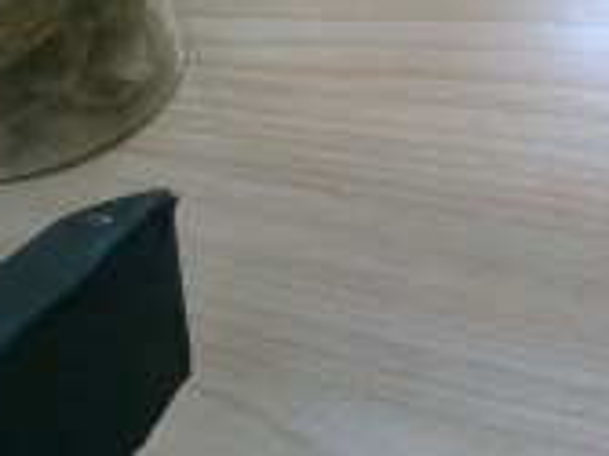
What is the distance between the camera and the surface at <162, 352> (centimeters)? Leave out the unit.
9.3

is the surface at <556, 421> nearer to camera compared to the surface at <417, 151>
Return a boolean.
True

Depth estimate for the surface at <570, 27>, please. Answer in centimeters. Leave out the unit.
17.7

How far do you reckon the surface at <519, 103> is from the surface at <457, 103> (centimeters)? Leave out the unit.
1.3

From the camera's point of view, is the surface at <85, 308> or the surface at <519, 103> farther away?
surface at <519, 103>

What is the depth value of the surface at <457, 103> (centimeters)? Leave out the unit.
16.5

